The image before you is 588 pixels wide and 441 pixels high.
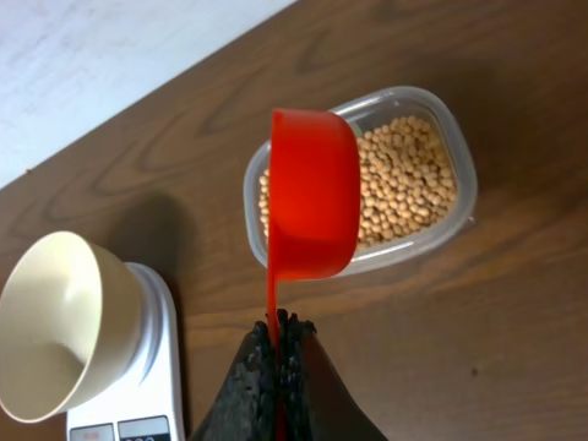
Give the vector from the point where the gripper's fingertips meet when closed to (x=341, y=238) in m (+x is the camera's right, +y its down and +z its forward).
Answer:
(0.018, -0.030, 0.006)

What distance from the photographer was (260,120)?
43.1 centimetres

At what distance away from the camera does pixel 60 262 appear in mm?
395

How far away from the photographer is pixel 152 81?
0.518 metres

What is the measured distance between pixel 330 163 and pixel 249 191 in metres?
0.221

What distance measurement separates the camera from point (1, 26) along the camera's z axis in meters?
0.402

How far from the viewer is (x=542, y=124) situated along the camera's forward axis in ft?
0.992

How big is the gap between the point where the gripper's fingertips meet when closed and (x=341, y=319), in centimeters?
24.3

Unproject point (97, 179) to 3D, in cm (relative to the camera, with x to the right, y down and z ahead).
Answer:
(-27.5, -5.8, 53.8)

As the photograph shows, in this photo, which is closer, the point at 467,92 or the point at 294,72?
the point at 467,92

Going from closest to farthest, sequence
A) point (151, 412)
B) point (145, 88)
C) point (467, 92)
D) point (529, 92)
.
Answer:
point (529, 92), point (467, 92), point (151, 412), point (145, 88)

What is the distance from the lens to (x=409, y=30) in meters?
0.377

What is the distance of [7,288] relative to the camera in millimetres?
383

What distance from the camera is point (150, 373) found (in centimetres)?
37.3

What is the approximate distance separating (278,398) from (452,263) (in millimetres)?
263

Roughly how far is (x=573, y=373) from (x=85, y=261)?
0.413 m

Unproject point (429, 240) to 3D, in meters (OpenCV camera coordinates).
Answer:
(0.082, 0.012, 0.247)

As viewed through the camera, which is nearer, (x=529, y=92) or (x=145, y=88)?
(x=529, y=92)

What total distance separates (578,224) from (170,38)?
0.443 m

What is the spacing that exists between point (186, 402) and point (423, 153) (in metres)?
0.306

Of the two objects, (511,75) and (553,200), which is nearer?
(553,200)

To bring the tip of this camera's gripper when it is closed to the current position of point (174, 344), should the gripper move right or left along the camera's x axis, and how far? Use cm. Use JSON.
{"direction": "left", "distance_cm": 11.0}

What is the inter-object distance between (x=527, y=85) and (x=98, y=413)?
0.487 m

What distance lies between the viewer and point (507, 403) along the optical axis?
264 millimetres

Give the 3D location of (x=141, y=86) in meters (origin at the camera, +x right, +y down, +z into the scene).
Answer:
(-0.206, -0.181, 0.520)

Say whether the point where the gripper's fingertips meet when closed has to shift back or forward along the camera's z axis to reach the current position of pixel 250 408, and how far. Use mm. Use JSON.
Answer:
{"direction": "back", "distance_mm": 30}

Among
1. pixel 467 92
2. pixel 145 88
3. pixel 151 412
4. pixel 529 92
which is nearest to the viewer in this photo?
pixel 529 92
